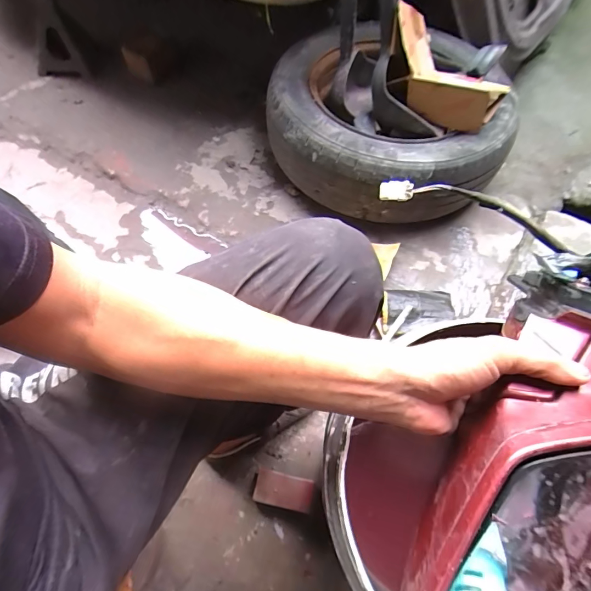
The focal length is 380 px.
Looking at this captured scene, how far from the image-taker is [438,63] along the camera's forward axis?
3.314ft

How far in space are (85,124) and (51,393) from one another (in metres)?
1.012

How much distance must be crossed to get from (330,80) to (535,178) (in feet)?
2.034

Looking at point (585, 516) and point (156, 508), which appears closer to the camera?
point (585, 516)

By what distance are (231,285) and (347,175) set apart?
54.4cm

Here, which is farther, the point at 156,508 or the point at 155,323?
the point at 156,508

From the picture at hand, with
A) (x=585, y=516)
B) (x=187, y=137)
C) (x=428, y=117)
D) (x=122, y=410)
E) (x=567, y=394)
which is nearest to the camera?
(x=585, y=516)

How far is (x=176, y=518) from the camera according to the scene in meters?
0.629

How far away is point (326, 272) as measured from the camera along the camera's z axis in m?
0.315

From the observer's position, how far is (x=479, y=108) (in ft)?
2.798

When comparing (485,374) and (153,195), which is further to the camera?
(153,195)

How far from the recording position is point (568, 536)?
0.234 metres

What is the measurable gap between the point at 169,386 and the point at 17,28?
1463 millimetres

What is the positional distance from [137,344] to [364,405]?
0.172m

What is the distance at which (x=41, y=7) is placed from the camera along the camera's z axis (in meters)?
1.058

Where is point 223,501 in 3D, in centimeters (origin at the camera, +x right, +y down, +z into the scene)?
(-12.3, 35.0, 64.0)

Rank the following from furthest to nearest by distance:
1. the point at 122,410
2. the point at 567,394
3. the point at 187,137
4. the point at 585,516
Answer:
the point at 187,137, the point at 122,410, the point at 567,394, the point at 585,516

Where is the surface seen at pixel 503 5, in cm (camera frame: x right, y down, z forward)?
(57.6, -80.3, 105.5)

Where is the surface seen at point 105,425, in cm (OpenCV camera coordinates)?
(-16.8, 11.4, 33.1)

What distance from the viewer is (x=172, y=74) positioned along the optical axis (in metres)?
1.336

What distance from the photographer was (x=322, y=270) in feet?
1.038

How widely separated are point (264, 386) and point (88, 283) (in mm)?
145

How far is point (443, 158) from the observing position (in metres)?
0.765
